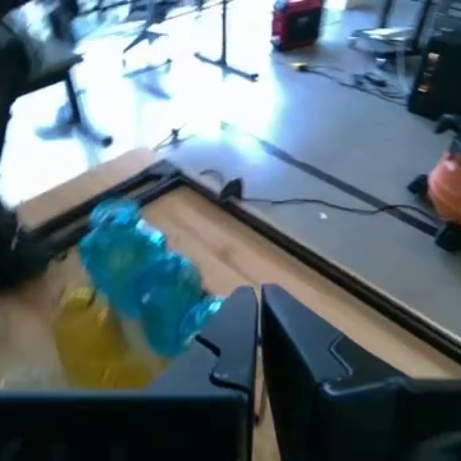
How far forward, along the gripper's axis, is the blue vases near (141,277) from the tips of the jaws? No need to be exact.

Approximately 10 in.

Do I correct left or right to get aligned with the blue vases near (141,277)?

For the blue vases near (141,277), it's left.

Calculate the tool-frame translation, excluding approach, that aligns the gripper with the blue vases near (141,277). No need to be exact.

Move 3 in to the left and 5 in down.

